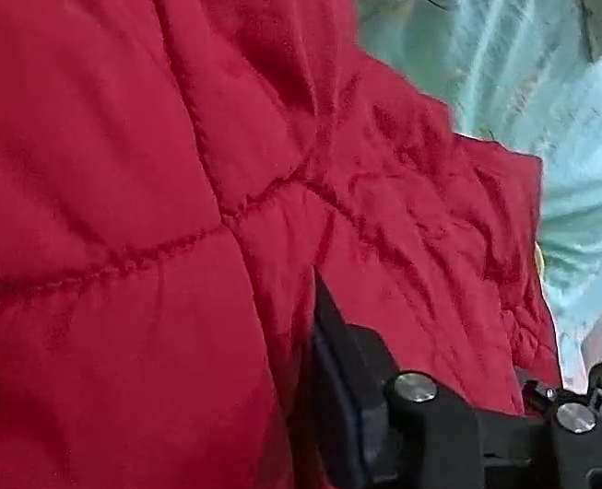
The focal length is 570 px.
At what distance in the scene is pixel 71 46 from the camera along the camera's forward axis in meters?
0.075

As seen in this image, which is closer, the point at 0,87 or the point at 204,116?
the point at 0,87

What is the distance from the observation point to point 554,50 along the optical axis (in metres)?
0.678

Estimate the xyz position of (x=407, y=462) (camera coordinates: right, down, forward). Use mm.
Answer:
(17, 32, 79)

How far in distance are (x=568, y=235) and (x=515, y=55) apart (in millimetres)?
477

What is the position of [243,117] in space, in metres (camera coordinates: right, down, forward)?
(-0.010, -0.023, 0.100)

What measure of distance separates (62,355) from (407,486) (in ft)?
0.168

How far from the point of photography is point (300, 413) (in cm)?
10.1

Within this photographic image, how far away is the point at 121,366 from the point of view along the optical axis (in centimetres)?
7.6

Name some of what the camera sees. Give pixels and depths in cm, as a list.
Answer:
- red quilted puffer jacket [97, 44]: 7.8 cm

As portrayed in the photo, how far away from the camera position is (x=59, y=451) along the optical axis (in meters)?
0.069

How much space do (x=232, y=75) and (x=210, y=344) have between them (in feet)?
0.159

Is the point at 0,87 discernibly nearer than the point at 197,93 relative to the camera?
Yes

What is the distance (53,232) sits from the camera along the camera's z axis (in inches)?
2.87

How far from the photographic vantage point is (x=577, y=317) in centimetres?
113.3

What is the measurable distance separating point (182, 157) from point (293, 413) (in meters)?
0.050

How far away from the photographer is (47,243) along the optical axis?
0.072 metres

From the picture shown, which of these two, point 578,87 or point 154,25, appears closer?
point 154,25
